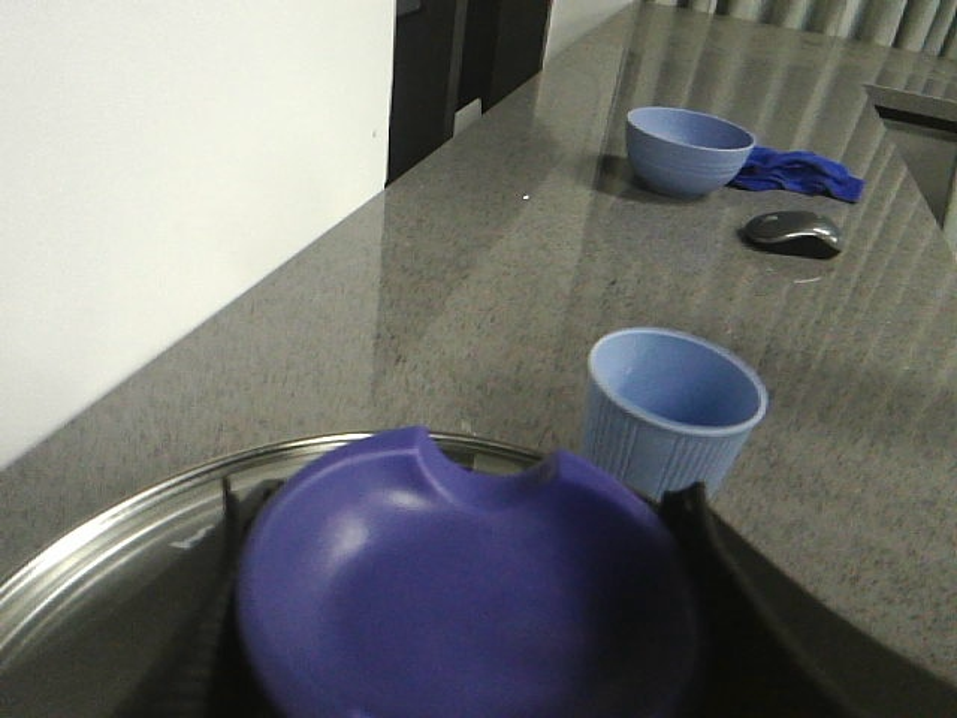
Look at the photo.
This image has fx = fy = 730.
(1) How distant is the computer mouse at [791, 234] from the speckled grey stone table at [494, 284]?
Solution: 0.326 m
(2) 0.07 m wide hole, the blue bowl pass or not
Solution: no
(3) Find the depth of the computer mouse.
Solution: 0.731 m
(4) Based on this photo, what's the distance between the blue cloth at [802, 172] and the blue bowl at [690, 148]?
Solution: 0.223 m
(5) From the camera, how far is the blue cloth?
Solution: 0.913 m
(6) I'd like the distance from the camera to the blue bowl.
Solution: 0.776 m
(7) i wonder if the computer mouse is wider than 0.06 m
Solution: no
